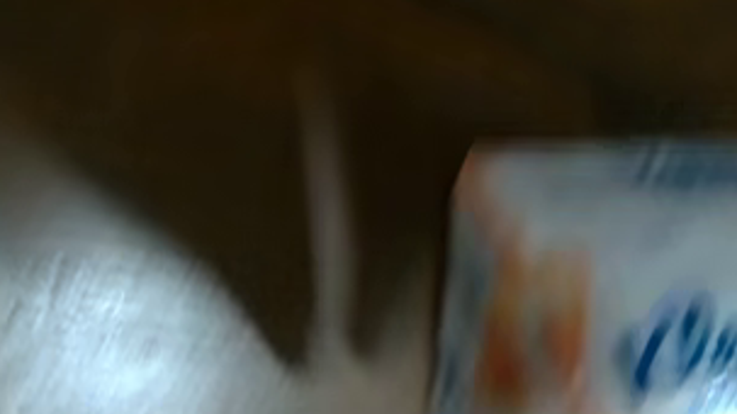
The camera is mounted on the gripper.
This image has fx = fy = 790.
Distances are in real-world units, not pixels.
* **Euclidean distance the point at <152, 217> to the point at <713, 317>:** 61 mm
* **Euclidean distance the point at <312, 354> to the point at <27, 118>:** 46 mm
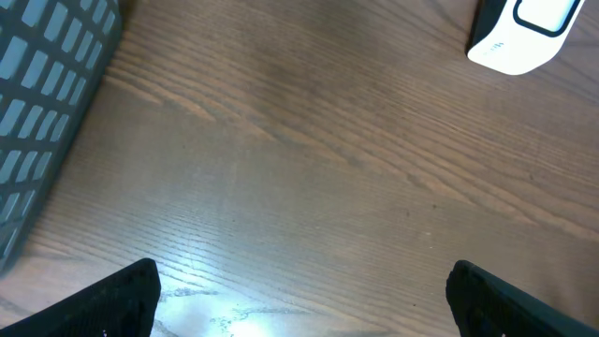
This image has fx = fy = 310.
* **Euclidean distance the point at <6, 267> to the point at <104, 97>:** 189 mm
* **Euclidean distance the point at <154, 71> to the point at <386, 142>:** 282 mm
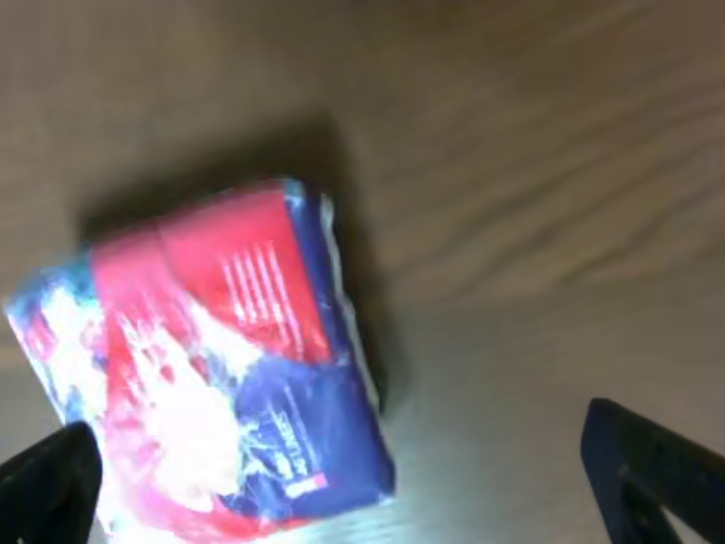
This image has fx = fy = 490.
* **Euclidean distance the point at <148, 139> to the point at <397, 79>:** 112 mm
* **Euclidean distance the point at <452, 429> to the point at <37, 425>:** 209 mm
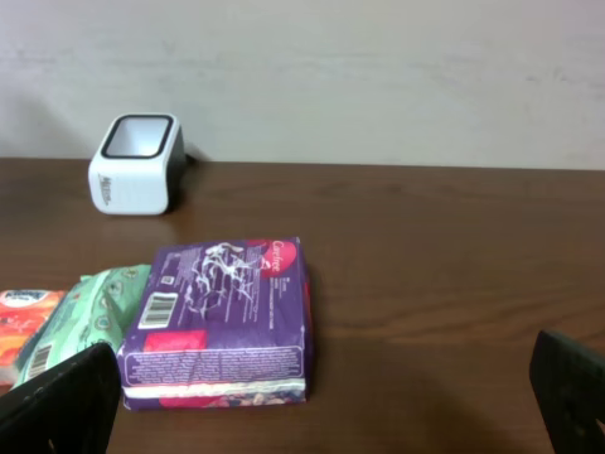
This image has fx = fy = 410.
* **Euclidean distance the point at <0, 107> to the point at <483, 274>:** 667 mm
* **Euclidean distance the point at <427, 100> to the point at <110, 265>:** 439 mm
